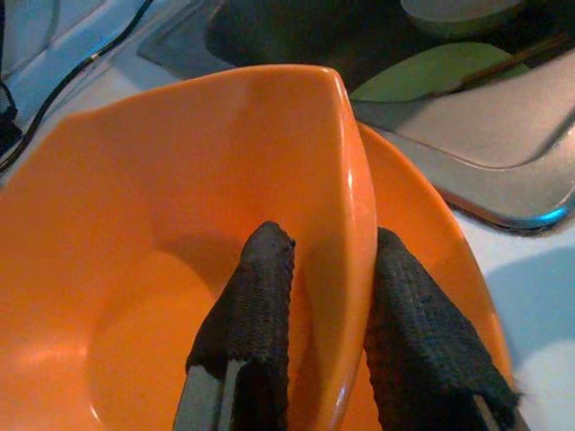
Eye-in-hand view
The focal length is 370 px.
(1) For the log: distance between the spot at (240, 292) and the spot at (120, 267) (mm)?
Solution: 141 mm.
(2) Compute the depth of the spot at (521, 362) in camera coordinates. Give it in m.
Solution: 0.113 m.
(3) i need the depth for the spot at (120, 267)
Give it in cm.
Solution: 18.7 cm.
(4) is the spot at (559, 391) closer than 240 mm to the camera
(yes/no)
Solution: Yes.
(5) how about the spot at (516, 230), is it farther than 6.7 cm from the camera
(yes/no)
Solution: Yes.
